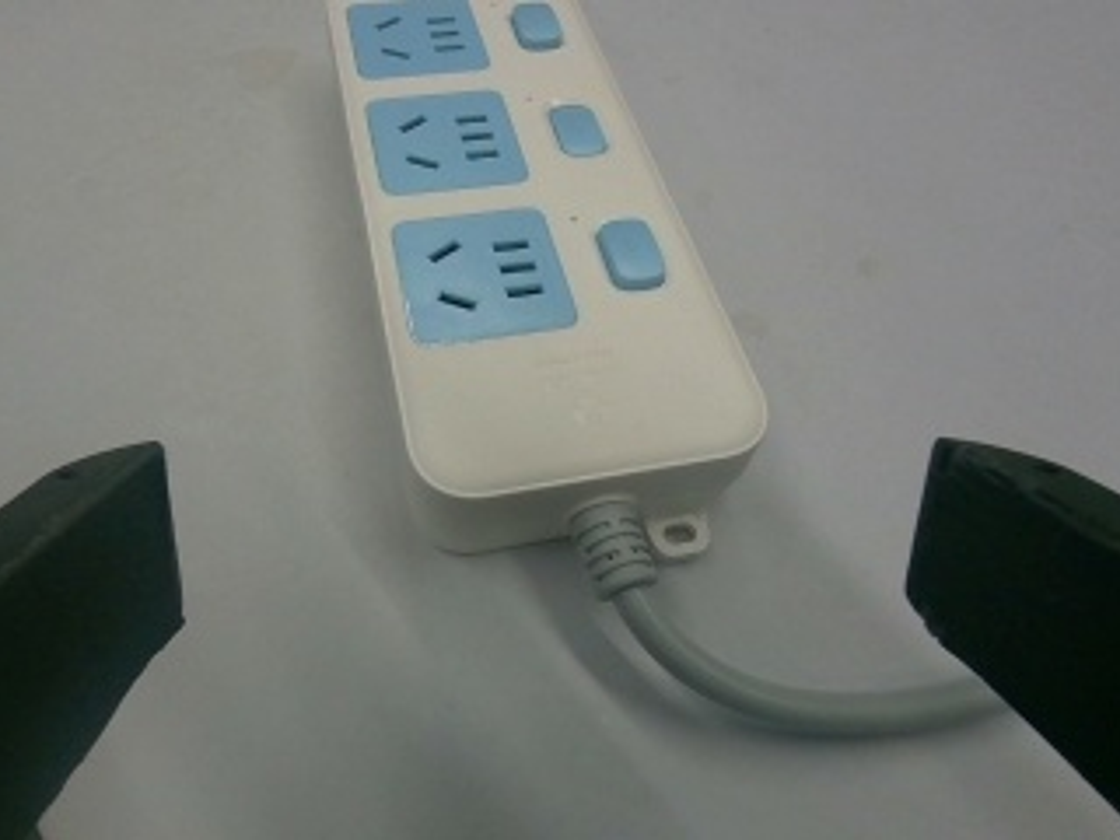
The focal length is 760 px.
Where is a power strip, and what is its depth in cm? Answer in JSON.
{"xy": [582, 397], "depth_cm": 14.4}
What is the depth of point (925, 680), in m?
0.149
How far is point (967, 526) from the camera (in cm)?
8.3
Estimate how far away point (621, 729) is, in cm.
14.2
